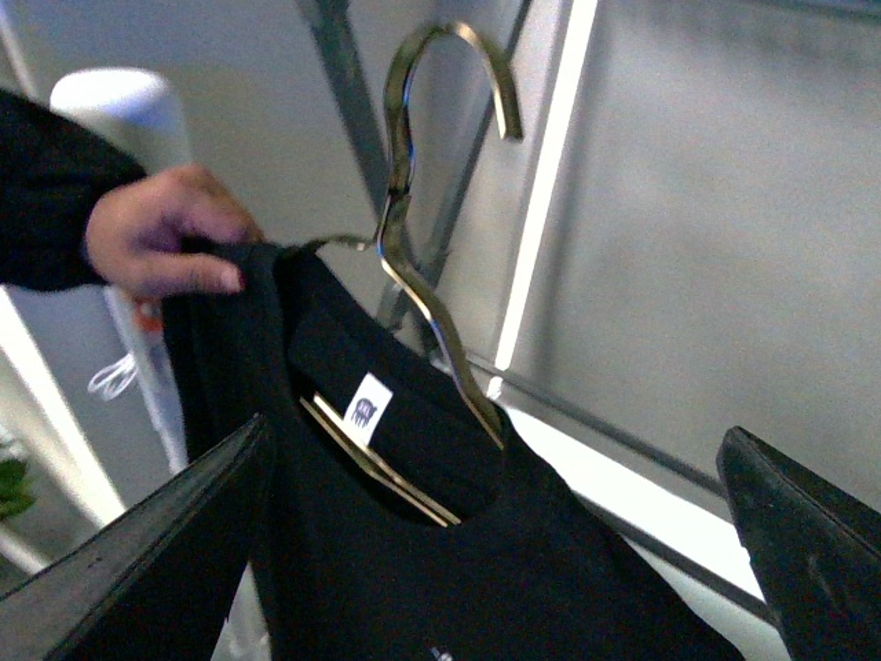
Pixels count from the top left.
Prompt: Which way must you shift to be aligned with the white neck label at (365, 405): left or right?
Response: Left.

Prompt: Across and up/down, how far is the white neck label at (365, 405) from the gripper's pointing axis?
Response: 0.047 m left, 0.097 m down.

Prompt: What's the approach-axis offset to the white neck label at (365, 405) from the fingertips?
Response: 0.139 m.

